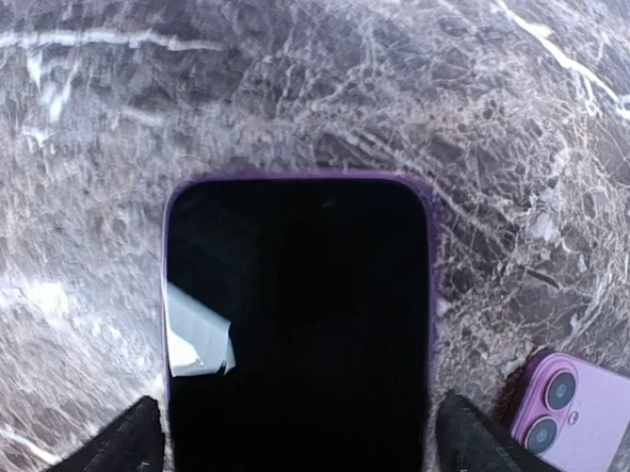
### distance from camera to point x=263, y=216?
0.102 metres

### Depth of point x=96, y=180 from the viewer?
0.111 metres

### Measure how far point x=111, y=288 and point x=457, y=312 are from each other.
0.115 metres

### From this vantage point, how far off is point x=183, y=165?
0.113 metres

### distance camera point x=457, y=312
0.113 metres

